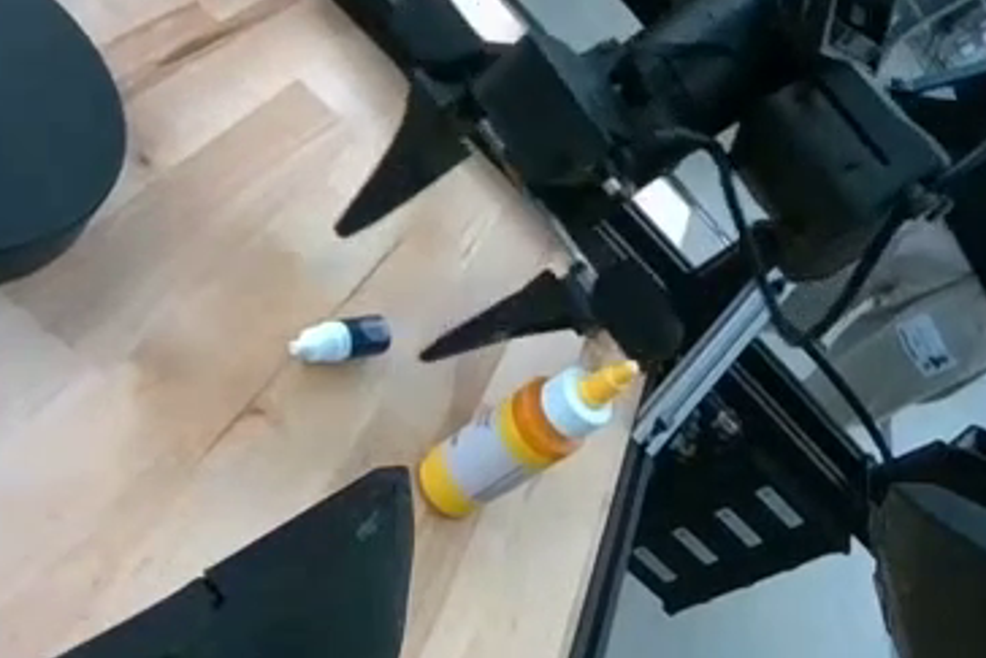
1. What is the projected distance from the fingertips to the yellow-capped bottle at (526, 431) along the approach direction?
around 22.8 centimeters
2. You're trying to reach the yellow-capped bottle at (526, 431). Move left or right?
left
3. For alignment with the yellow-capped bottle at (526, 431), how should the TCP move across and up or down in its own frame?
left by 3.0 centimeters, then down by 9.4 centimeters
